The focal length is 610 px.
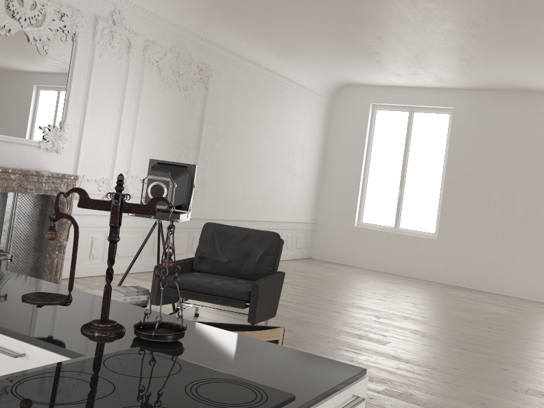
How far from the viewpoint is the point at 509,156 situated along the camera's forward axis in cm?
1128

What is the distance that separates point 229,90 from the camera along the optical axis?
9682 mm

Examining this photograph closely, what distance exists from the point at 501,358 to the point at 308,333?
1.95m

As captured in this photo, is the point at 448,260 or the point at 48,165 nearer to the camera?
the point at 48,165

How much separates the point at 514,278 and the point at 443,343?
539 cm

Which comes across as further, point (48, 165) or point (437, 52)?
point (437, 52)

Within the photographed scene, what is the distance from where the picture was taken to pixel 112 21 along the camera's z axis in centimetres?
735

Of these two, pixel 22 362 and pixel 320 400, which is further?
pixel 22 362

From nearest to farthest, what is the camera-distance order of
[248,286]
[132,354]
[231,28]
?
[132,354] → [248,286] → [231,28]

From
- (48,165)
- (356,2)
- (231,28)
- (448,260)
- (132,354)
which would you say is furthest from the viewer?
(448,260)

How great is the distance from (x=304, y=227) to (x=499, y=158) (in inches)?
161

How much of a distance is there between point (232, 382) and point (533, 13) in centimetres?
674

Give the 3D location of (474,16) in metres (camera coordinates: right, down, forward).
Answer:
(2.49, -2.31, 7.27)

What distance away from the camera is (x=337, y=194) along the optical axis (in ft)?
42.5

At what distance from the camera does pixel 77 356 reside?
1.65m

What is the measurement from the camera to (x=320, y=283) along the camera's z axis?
31.5 ft

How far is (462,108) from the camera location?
11732 millimetres

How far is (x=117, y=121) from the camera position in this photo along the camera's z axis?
766cm

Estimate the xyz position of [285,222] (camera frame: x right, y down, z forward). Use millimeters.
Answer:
(257, 357, 11883)

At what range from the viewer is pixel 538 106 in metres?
11.1

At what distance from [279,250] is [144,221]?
295 centimetres

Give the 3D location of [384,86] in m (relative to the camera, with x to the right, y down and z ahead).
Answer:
(2.35, -2.47, 12.50)

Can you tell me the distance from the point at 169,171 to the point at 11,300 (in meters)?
4.15
